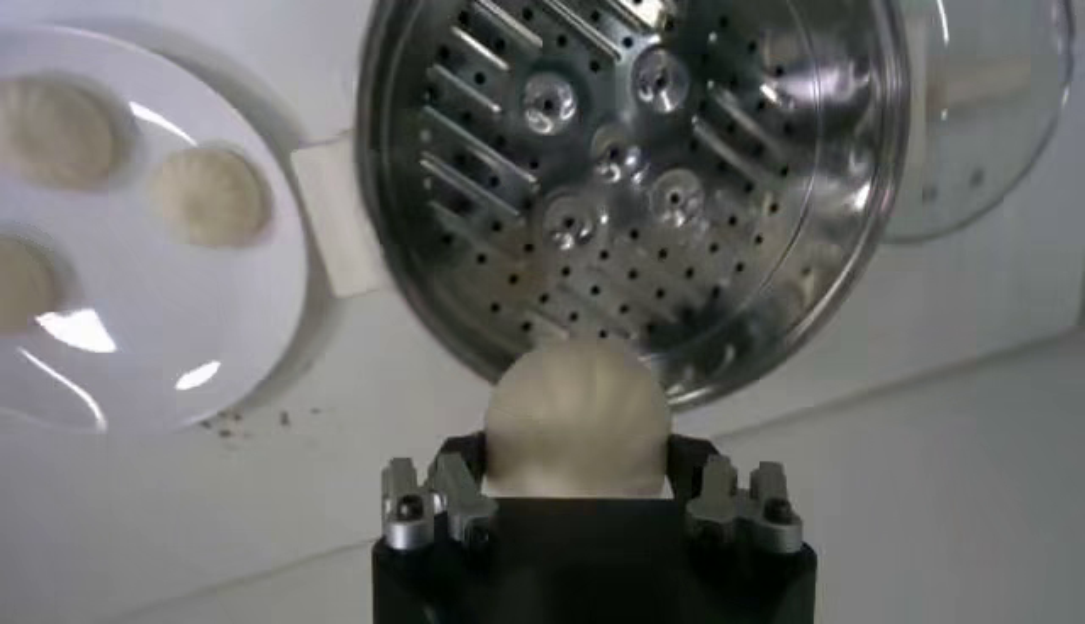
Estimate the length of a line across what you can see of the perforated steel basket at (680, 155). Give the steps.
True size ~ 28.7 cm
Edge pixels: (367, 206), (889, 206)
Size in pixels = 889 - 367 = 522 px
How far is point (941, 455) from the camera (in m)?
0.505
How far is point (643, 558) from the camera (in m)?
0.141
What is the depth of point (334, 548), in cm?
56.4
